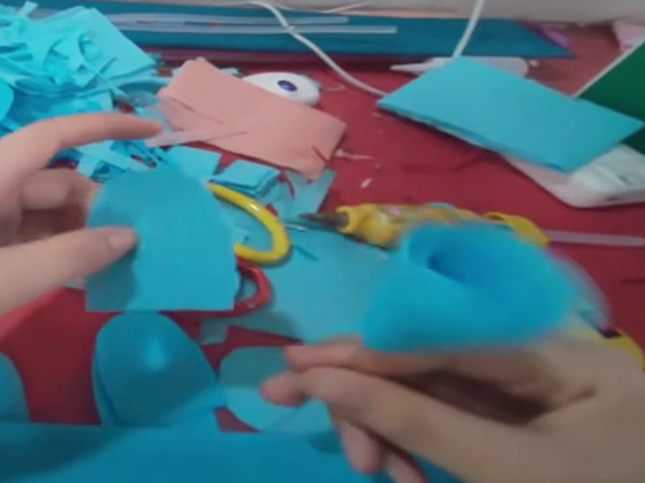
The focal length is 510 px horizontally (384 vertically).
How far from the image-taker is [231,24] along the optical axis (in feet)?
1.331

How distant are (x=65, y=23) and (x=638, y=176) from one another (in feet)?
1.254

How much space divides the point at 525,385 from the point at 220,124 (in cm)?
23.4

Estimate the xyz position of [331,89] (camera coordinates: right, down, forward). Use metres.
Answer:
(0.013, -0.158, 0.431)

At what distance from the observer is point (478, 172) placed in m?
0.410

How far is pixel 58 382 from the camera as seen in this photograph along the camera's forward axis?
20.1 cm

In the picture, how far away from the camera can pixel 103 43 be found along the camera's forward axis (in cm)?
31.0

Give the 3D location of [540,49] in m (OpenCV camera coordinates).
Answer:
(0.197, -0.244, 0.577)

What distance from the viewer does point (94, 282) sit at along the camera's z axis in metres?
0.145

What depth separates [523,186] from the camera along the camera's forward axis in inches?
16.37

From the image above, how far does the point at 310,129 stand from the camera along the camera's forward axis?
0.355 meters

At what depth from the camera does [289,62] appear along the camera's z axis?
1.414 feet

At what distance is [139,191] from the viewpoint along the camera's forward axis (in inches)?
5.87

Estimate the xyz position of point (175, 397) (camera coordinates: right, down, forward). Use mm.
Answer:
(-56, 81, 216)
